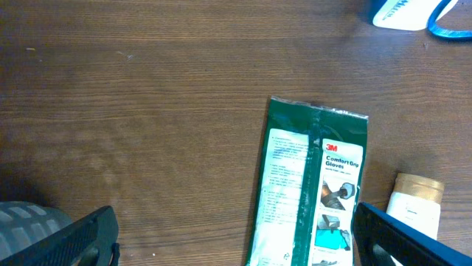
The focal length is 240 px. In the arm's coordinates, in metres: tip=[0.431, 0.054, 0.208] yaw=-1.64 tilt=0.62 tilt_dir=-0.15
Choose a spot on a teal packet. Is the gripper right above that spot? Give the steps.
Teal packet: pixel (315, 139)
Where the gripper would land: (225, 186)
Error right in the picture ≈ 0.117 m
Error up in the picture ≈ 0.062 m
Picture right, in the arm's axes = (cos(yaw), sin(yaw)) = (cos(-1.64), sin(-1.64)) = (-0.069, -0.998)
Picture up, in the arm's axes = (-sin(yaw), cos(yaw)) = (0.998, -0.069)
Move = error right · picture right + error up · picture up = 0.117 · (-0.069, -0.998) + 0.062 · (0.998, -0.069) = (0.054, -0.121) m
Target = tip + move = (0.431, 0.054) + (0.054, -0.121) = (0.485, -0.067) m
Length of the move = √(0.054² + (-0.121)²) = 0.133 m
Lined up (within 0.02 m)? 0.133 ≥ 0.02, so no
